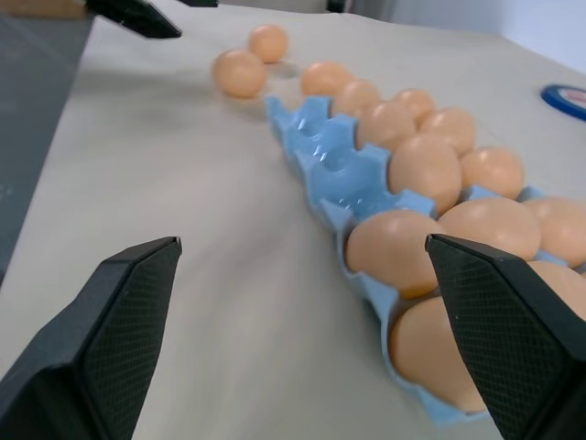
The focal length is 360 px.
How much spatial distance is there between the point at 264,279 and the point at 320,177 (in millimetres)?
68

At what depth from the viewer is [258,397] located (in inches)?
5.44

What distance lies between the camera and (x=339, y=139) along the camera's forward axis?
25.1 centimetres

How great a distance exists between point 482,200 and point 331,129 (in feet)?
0.363

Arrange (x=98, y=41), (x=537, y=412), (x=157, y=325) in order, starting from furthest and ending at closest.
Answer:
(x=98, y=41) > (x=157, y=325) > (x=537, y=412)

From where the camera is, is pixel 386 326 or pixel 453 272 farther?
pixel 386 326

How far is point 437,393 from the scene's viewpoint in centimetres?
12.4

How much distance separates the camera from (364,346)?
161 mm

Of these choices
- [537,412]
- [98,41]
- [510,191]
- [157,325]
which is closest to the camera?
[537,412]

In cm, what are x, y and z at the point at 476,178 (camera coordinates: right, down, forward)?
(11.3, -2.4, 21.5)

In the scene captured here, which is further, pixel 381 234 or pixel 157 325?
pixel 381 234

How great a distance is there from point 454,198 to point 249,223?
11.8cm

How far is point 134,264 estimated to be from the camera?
7.4 centimetres

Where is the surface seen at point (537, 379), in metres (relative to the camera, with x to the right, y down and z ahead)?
(0.042, 0.027, 0.061)

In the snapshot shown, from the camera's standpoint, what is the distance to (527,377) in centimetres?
6.3

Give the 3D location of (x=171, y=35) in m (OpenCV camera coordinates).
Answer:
(-0.106, -0.168, 0.326)

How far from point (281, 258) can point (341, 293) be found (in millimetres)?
37

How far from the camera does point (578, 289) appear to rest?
5.74 inches

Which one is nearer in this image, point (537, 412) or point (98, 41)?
point (537, 412)

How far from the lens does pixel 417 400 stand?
0.146 metres

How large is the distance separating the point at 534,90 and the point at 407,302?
20.77 inches

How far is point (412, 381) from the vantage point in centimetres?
13.0

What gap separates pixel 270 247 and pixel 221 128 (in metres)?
0.135
